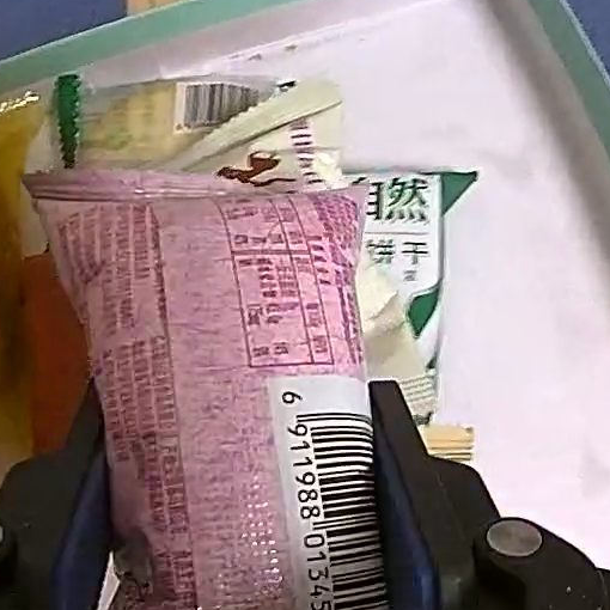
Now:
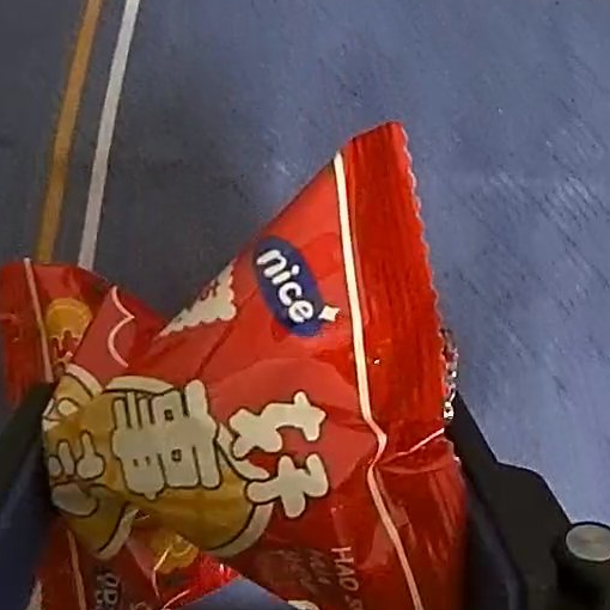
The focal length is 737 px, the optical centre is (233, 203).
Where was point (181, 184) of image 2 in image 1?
out of view
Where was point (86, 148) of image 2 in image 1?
out of view
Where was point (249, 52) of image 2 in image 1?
out of view
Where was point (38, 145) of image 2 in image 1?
out of view
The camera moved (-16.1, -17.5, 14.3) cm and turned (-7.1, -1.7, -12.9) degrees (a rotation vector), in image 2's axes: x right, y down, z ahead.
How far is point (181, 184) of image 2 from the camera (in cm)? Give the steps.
Match in image 1: out of view, so can't triangulate
Depth by eye ≈ 15.7 cm
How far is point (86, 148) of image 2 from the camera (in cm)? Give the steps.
Match in image 1: out of view, so can't triangulate
Depth by eye ≈ 16.3 cm
